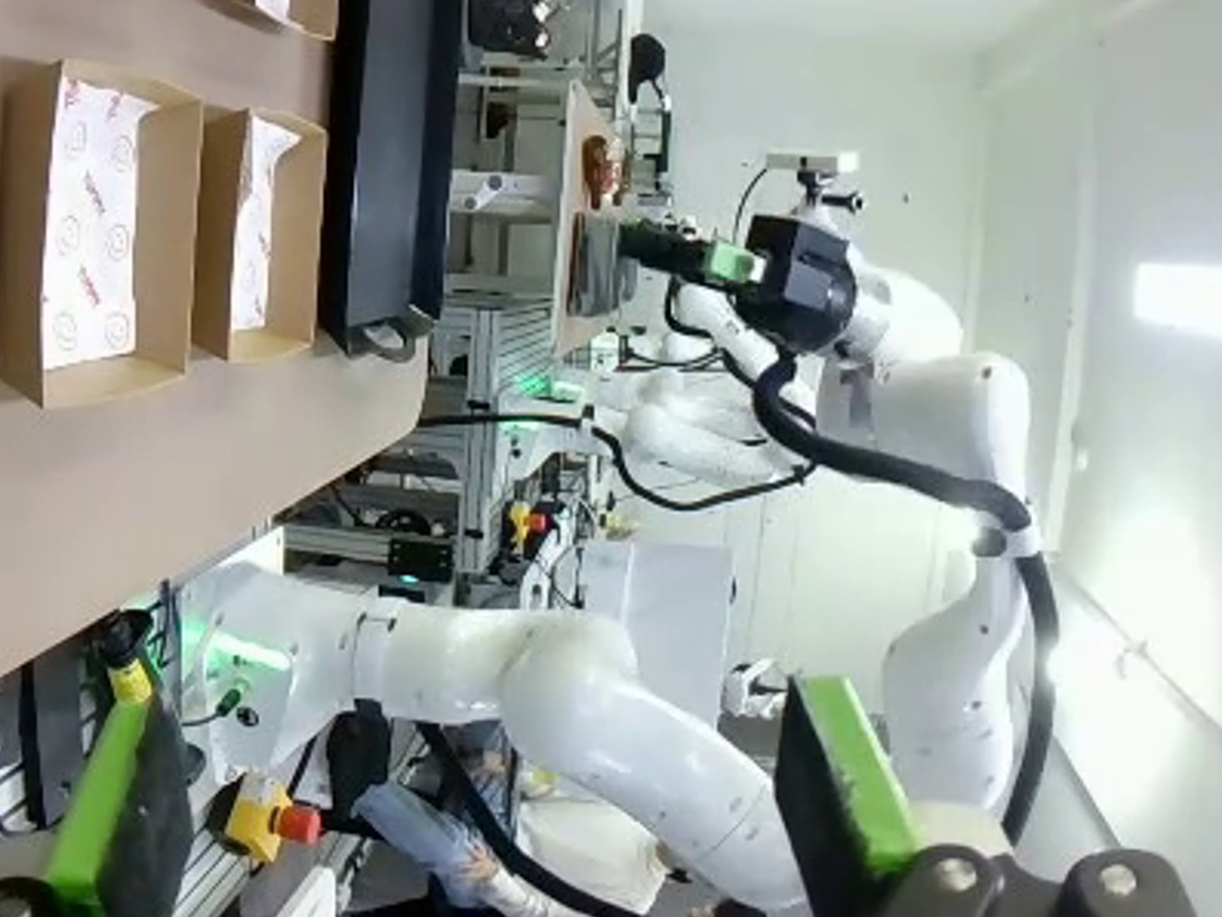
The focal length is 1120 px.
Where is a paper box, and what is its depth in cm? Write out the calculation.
Location: (269, 250)
Endpoints: (251, 356), (266, 111)
Size in pixels = √((266 - 251)² + (356 - 111)²) = 245 px
Physical size ≈ 15.4 cm
Distance from the camera = focal length · physical size / size in pixels = 1120 · 15.4 / 245 = 70.4 cm
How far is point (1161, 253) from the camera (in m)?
3.316
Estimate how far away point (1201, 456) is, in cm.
292.6
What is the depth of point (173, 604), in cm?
92.1
